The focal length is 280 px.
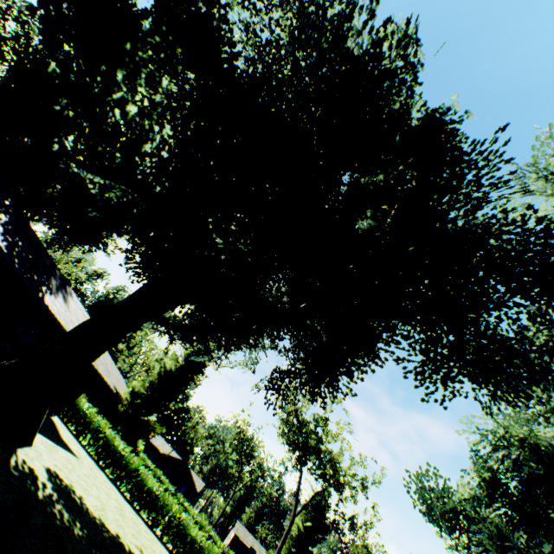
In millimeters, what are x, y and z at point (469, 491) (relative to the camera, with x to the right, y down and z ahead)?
(14004, 15578, 20141)

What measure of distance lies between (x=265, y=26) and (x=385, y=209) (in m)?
11.9

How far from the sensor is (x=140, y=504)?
1983 centimetres

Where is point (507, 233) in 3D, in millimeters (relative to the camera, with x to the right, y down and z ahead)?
(12147, -2302, 14586)

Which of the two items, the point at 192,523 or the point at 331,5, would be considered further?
the point at 192,523

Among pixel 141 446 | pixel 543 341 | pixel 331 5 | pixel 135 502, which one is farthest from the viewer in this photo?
pixel 141 446

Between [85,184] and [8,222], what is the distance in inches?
784

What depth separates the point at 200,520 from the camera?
38469 millimetres

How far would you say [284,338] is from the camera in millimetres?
19953

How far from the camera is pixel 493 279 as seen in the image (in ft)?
42.2

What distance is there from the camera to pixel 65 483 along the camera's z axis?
11156mm

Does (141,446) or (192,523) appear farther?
(141,446)

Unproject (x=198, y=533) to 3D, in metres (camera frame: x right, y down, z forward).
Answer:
(-5.51, 18.04, 19.47)

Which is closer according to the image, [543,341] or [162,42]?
[162,42]

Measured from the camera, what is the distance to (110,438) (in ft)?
71.3

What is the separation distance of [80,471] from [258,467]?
59.6 meters

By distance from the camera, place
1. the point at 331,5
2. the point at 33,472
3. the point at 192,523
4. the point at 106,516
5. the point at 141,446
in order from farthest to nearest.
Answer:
the point at 141,446
the point at 192,523
the point at 331,5
the point at 106,516
the point at 33,472

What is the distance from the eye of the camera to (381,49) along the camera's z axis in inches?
532

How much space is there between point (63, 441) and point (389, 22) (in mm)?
28148

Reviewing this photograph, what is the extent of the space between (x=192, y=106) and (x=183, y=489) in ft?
259

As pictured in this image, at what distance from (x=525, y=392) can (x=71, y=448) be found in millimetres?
24026

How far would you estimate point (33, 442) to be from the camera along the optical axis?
11.1 m

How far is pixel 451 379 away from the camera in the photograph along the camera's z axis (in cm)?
1241
